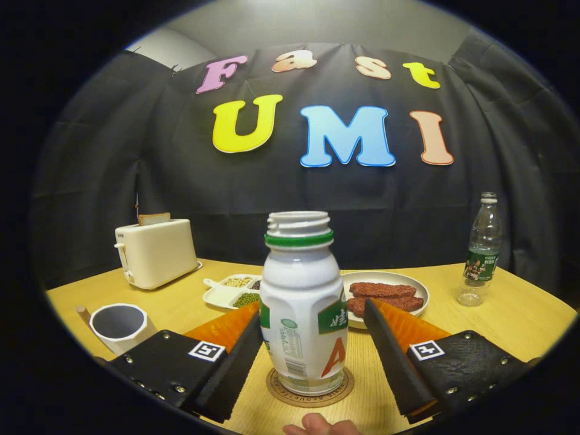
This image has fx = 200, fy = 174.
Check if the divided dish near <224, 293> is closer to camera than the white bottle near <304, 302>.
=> No
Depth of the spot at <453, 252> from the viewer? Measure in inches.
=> It's about 22.8 inches away.
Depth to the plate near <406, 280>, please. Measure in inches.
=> 13.0 inches, roughly.
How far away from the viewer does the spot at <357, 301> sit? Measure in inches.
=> Its depth is about 10.8 inches.
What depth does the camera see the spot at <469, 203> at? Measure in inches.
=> Maybe 21.8 inches.
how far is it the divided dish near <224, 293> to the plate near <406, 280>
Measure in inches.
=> Roughly 14.4 inches.
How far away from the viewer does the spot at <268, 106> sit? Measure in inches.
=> It's about 28.9 inches away.
